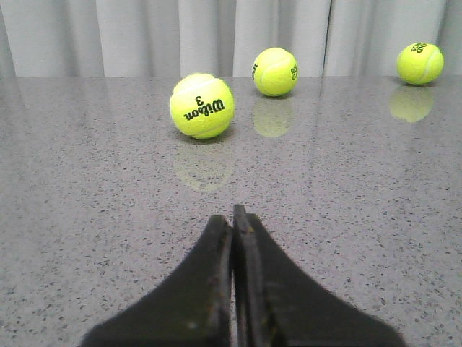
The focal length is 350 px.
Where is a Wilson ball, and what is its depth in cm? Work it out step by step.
Pixel: (202, 106)
Endpoints: (201, 74), (201, 139)
Size in pixels = 139 - 74 = 65 px
Actual size ≈ 6.8 cm
Depth = focal length · actual size / size in pixels = 350 · 6.8 / 65 = 36.6 cm
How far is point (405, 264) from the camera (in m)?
0.216
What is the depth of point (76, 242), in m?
0.238
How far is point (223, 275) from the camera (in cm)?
8.3
